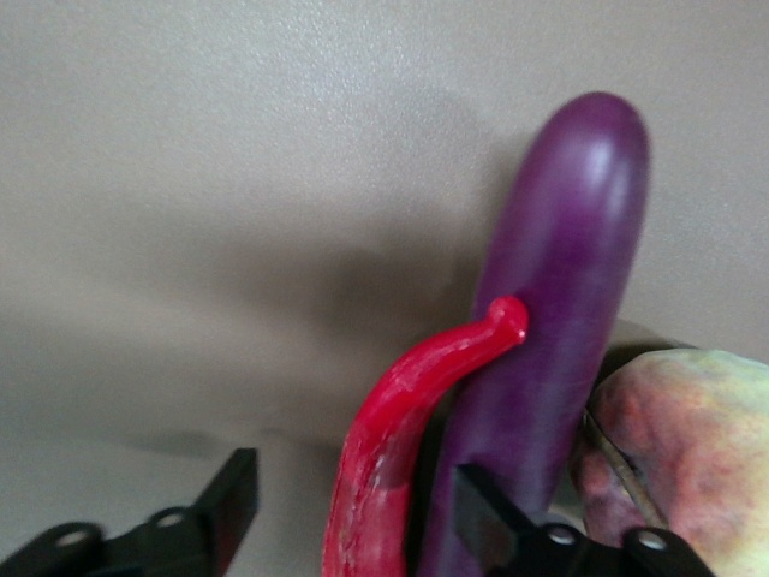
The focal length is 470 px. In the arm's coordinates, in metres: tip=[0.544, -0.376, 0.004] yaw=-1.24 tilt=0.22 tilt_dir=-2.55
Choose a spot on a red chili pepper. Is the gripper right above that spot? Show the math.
Red chili pepper: at (397, 446)
Where the gripper would land: (359, 469)
Gap right in the picture: about 0.013 m
Gap up in the picture: about 0.021 m
Picture right, in the arm's axes = (cos(yaw), sin(yaw)) = (cos(-1.24), sin(-1.24)) = (0.325, -0.946)
Picture up, in the arm's axes = (-sin(yaw), cos(yaw)) = (0.946, 0.325)
Move = gap right * picture right + gap up * picture up = 0.013 * (0.325, -0.946) + 0.021 * (0.946, 0.325) = (0.024, -0.005) m
Target = tip + move = (0.544, -0.376) + (0.024, -0.005) = (0.568, -0.381) m
Distance to move = sqrt(0.024^2 + (-0.005)^2) = 0.025 m
Lined up (within 0.02 m)? 0.025 >= 0.02, so no
